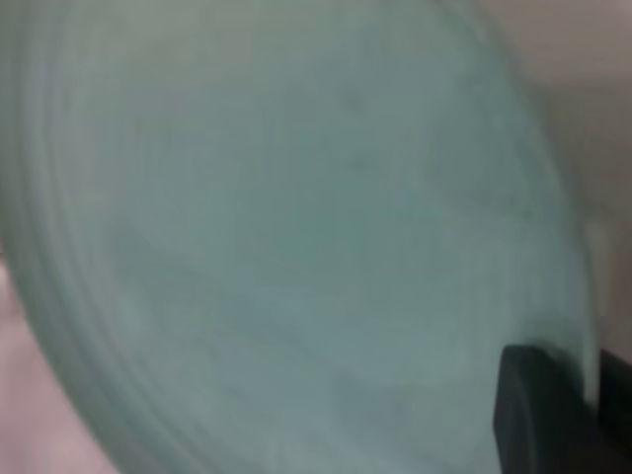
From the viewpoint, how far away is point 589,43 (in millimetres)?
132

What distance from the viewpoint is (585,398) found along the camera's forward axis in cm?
11.5

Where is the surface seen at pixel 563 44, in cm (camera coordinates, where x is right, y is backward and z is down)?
(5.7, -13.6, -4.4)

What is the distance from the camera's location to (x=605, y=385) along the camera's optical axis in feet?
0.362

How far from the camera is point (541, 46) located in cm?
13.9

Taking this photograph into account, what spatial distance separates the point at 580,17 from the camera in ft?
0.434

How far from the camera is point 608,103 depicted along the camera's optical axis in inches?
5.12

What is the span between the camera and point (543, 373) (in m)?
0.113

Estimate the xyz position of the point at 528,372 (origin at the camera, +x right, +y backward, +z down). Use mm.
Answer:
(40, -111, 24)

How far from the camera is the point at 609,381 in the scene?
0.110 meters

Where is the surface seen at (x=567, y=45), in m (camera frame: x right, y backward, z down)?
(0.057, -0.135, -0.044)

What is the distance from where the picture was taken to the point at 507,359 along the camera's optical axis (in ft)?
0.386
